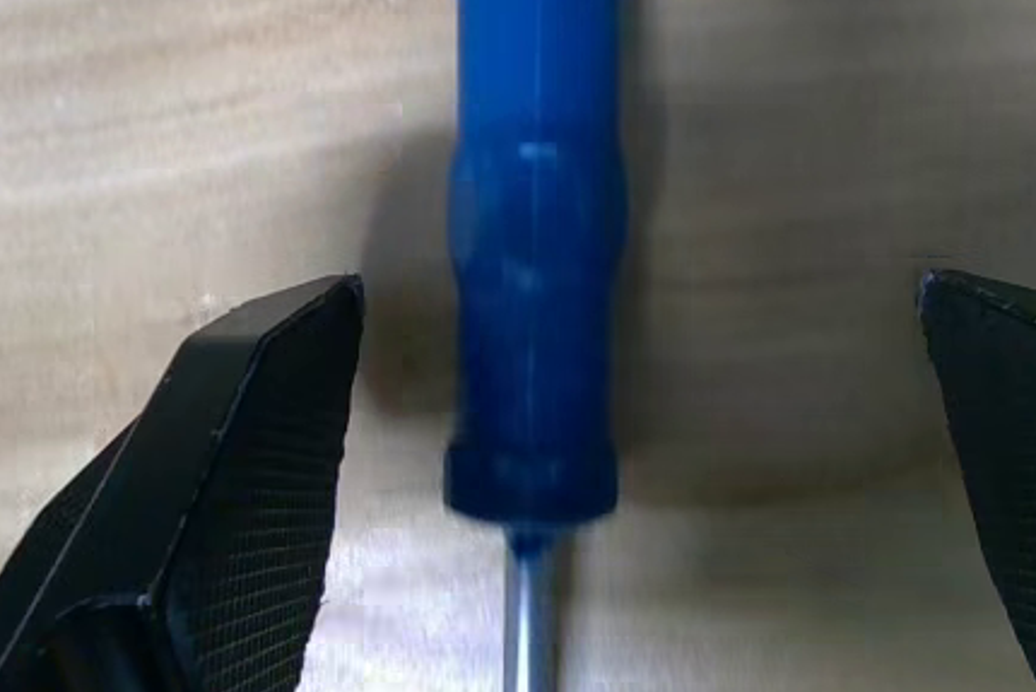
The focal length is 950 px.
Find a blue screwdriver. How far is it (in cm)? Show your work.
Location: (538, 102)
Opposite edges: (449, 231), (622, 231)
Apparent size = 622 - 449 = 173 px
Physical size ≈ 1.8 cm
Distance from the camera = focal length × physical size / apparent size = 950 × 1.8 / 173 = 9.9 cm
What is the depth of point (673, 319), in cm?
10.8
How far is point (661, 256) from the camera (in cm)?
10.8
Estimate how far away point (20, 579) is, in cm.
6.0
